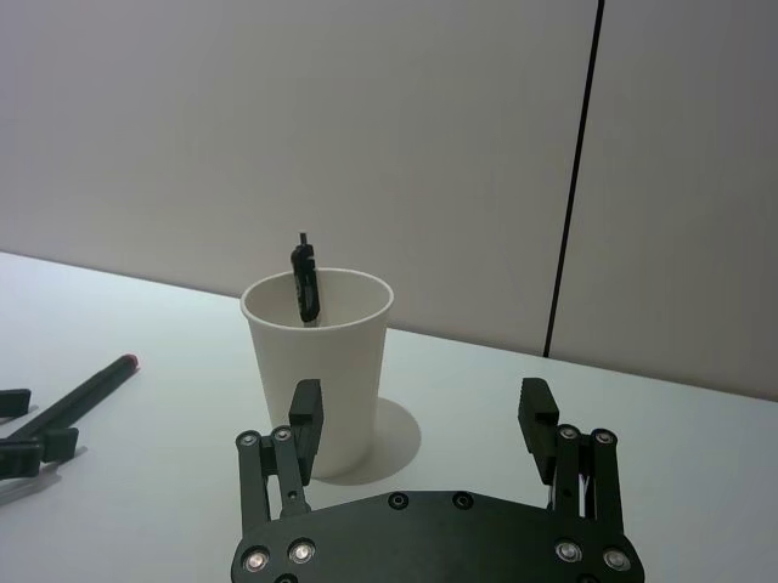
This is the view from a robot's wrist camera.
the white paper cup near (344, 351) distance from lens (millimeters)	253
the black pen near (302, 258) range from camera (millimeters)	306
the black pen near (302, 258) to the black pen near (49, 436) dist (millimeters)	191
